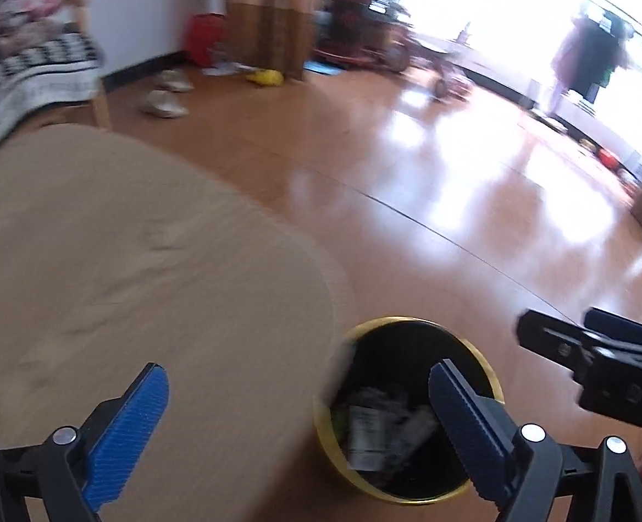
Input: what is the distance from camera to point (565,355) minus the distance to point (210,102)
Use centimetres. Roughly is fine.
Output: -127 cm.
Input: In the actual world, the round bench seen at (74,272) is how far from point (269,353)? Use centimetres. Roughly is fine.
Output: 15 cm.
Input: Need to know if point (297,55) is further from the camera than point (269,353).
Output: Yes.
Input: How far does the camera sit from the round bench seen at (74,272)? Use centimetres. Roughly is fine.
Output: 19 cm.
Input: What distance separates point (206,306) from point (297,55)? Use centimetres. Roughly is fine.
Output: 179 cm.
